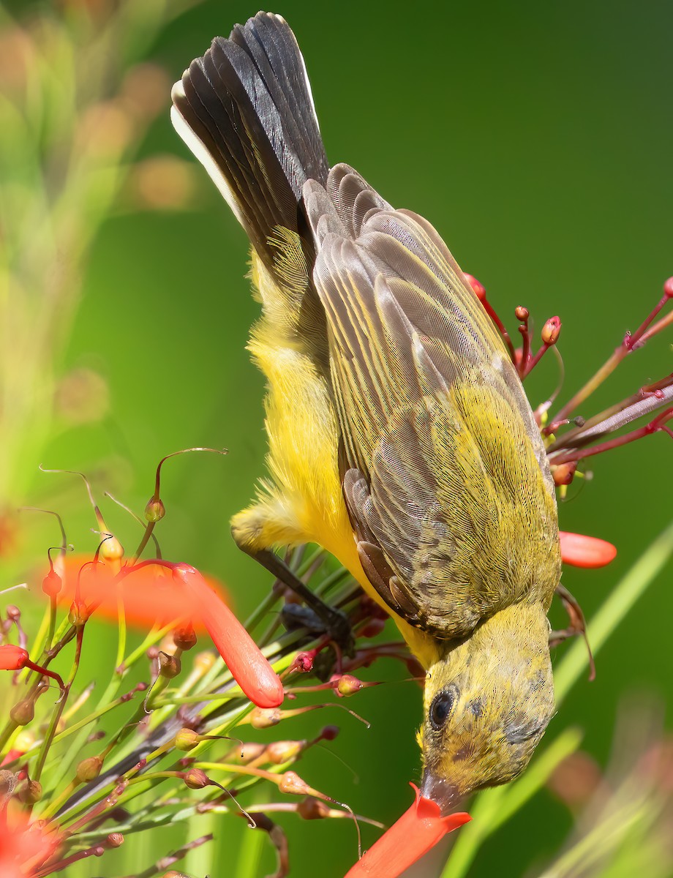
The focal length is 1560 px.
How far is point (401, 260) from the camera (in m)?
0.171
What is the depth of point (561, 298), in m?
0.235
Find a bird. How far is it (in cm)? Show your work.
Position in the image: (386, 412)
Edges: (238, 25), (521, 768)
Apparent size = √((521 − 238)² + (768 − 25)²) = 795 px
Actual size ≈ 8.3 cm
Depth = focal length × actual size ÷ apparent size = 1560 × 8.3 ÷ 795 = 16.3 cm
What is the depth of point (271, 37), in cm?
18.0
